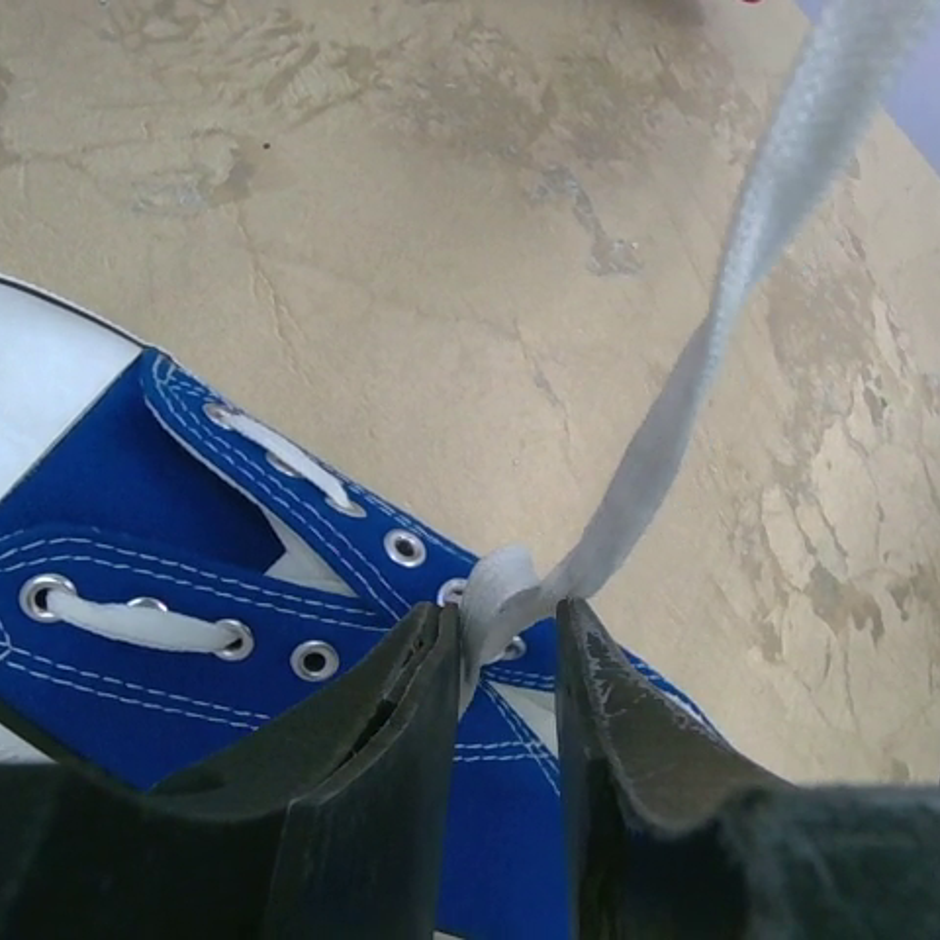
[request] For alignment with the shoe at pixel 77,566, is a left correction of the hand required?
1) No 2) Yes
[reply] 2
